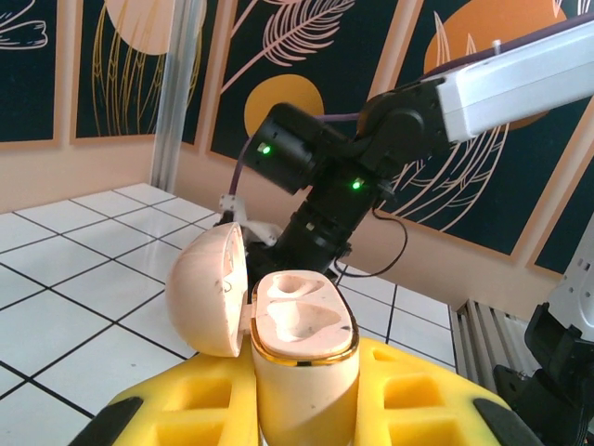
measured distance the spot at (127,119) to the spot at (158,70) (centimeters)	13
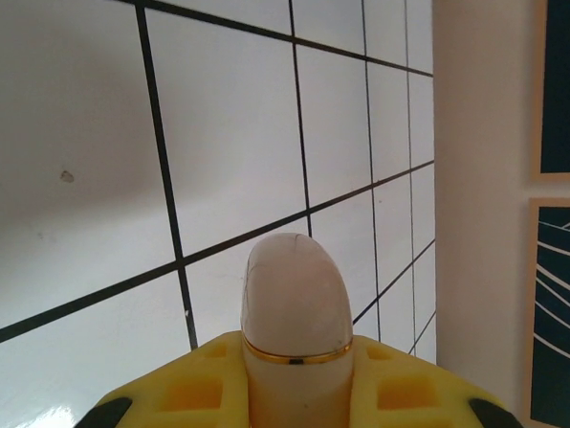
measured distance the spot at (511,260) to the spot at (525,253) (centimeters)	2
